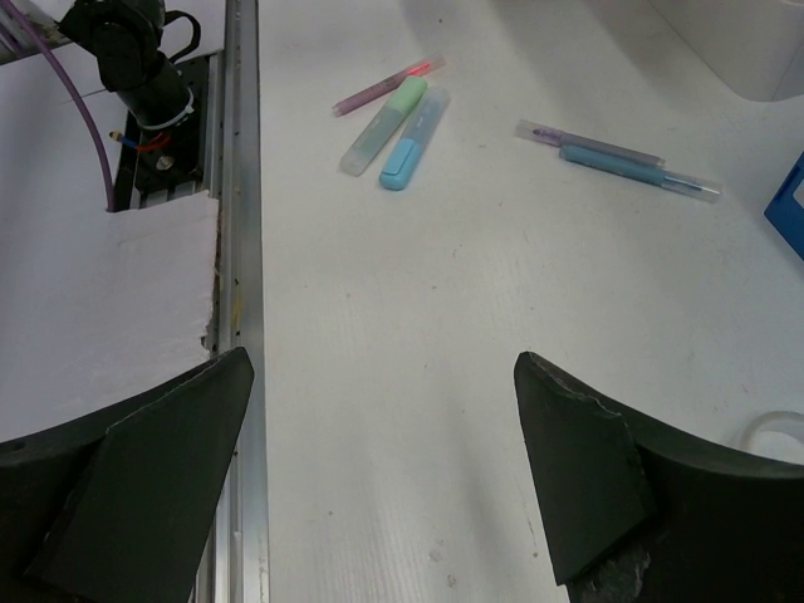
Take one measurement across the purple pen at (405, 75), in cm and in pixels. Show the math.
True size ≈ 12.3 cm
Opposite edges: (335, 111), (443, 57)
Apparent size = √((443 − 335)² + (111 − 57)²) = 121 px
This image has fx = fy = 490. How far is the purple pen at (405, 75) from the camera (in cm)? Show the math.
Distance from the camera = focal length × true size ÷ apparent size = 490 × 12.3 ÷ 121 = 49.8 cm
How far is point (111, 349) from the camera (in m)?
0.397
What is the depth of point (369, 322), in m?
0.360
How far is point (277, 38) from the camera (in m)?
0.575
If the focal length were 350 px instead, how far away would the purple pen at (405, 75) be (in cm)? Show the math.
Distance from the camera = focal length × true size ÷ apparent size = 350 × 12.3 ÷ 121 = 35.6 cm
